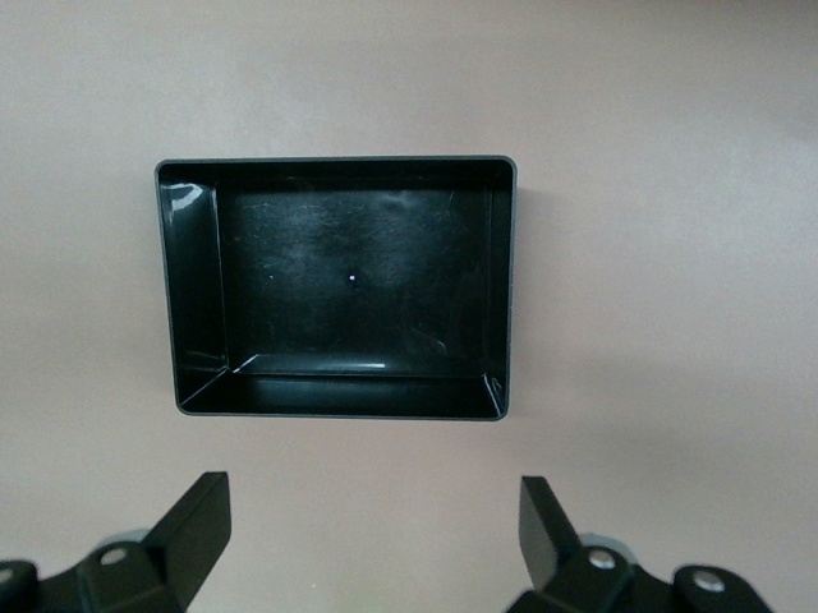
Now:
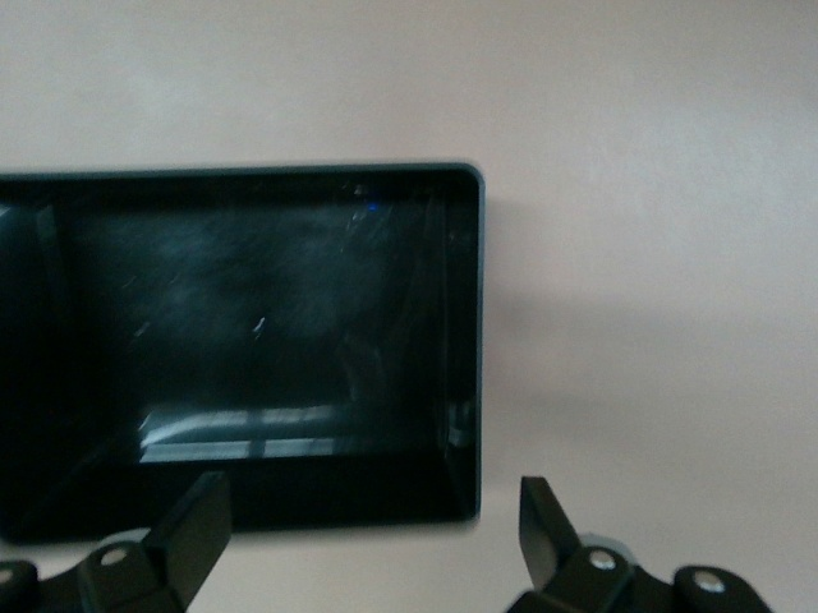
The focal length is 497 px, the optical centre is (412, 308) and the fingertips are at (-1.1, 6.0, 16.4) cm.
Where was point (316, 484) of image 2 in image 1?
[389, 391]
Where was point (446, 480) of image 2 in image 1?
[484, 394]
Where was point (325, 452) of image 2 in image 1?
[395, 372]
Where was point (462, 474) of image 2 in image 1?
[495, 389]
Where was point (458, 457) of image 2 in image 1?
[493, 380]
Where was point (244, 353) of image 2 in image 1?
[341, 296]
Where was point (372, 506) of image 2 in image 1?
[429, 405]
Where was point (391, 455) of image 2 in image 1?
[444, 379]
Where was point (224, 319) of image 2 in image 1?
[329, 271]
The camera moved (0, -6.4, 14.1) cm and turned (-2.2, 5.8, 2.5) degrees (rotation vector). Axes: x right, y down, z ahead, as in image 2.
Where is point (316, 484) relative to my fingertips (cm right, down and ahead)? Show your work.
In image 1: (389, 391)
Lens distortion: small
Without the rotation = (389, 391) rotated by (2.2, -5.8, -2.5) degrees = (342, 374)
Parallax in y = 374 − 484 = -110 px
Pixels from centre = 374 − 308 = 66 px
Depth = (focal length × move down − pixels from centre × move ahead) ÷ parallax = (497 × (-6.4) − 66 × 14.1) ÷ (-110) = (-3180.8 − 930.6) ÷ (-110) = -4111.4 ÷ (-110) = 37.4 cm
Right of the camera ≈ -7.3 cm
Down from the camera ≈ 13.4 cm
From the fingertips = (right, down, depth) − fingertips = (-7.3, 13.4, 37.4) − (-1.1, 6.0, 16.4) = (-6.2, 7.4, 21.0) cm
Would closing now pinch that exact spot? no
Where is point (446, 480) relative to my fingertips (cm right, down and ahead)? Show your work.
In image 1: (484, 394)
Lens distortion: small
Without the rotation = (484, 394) rotated by (2.2, -5.8, -2.5) degrees = (436, 372)
Parallax in y = 372 − 480 = -108 px
Pixels from centre = 372 − 308 = 64 px
Depth = (focal length × move down − pixels from centre × move ahead) ÷ parallax = (497 × (-6.4) − 64 × 14.1) ÷ (-108) = (-3180.8 − 902.4) ÷ (-108) = -4083.2 ÷ (-108) = 37.8 cm
Right of the camera = (x − centre x) × depth ÷ focal length = (446 − 412) × 37.8 ÷ 497 = 2.6 cm
Down from the camera = (y − centre y) × depth ÷ focal length = (480 − 308) × 37.8 ÷ 497 = 13.1 cm
From the fingertips = (right, down, depth) − fingertips = (2.6, 13.1, 37.8) − (-1.1, 6.0, 16.4) = (3.7, 7.1, 21.4) cm
Would closing now pinch that exact spot? no
